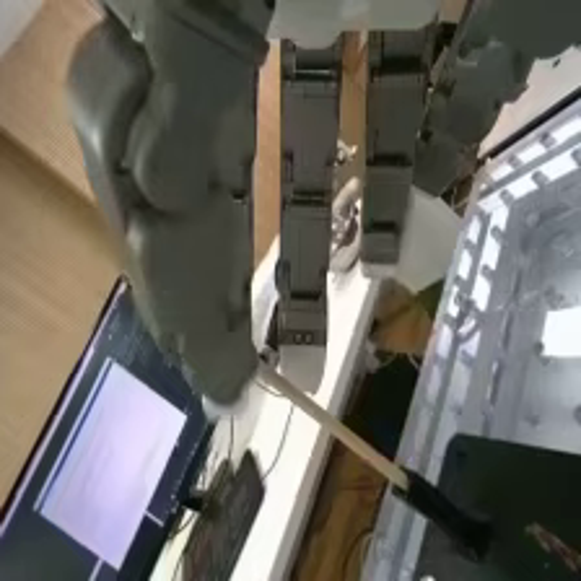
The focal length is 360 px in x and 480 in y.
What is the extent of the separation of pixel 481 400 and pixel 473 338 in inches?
1.42

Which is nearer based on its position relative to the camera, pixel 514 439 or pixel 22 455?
pixel 514 439

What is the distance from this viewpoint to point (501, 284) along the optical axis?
0.233m

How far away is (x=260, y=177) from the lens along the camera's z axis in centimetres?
257.2

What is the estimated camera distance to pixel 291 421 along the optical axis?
637 mm

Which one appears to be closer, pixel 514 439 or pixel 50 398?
pixel 514 439

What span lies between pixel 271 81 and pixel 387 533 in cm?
312.3

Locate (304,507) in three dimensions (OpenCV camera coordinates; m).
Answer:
(0.015, 0.233, 0.502)

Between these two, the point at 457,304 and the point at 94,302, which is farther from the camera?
the point at 94,302

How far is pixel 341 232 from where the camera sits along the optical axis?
0.709 meters

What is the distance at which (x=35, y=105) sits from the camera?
2239 millimetres

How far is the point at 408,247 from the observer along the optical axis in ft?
2.180

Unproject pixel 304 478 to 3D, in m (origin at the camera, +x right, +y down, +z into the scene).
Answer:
(0.015, 0.205, 0.508)

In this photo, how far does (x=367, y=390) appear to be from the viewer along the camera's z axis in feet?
3.205

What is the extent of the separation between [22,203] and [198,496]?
224.8 centimetres

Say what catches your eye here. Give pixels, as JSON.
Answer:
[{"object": "chopstick", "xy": [341, 431]}]

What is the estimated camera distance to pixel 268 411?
78.6 cm

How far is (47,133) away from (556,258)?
9.090 ft
